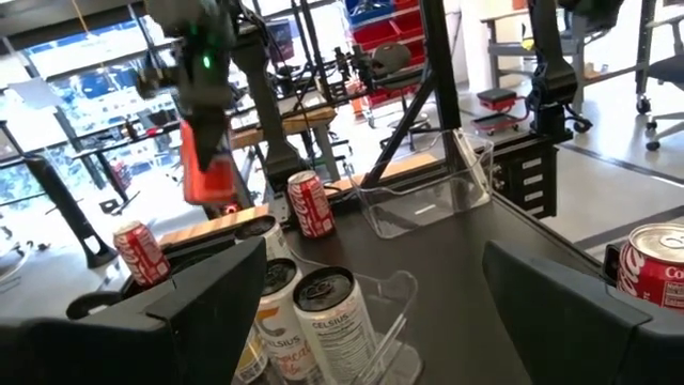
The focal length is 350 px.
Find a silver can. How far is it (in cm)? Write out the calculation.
Location: (331, 310)
Edges: (307, 337), (367, 312)
Apparent span = sqrt((367 - 307)^2 + (337 - 312)^2) = 65 px
Actual span ≈ 5.3 cm
Depth = focal length * actual span / apparent span = 350 * 5.3 / 65 = 28.5 cm
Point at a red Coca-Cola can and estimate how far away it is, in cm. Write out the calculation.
Location: (307, 197)
Edges: (299, 172), (322, 235)
Apparent span = sqrt((322 - 299)^2 + (235 - 172)^2) = 67 px
Actual span ≈ 13.5 cm
Depth = focal length * actual span / apparent span = 350 * 13.5 / 67 = 70.5 cm
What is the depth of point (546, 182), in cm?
82.1
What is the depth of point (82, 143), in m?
4.009
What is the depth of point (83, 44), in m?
4.006
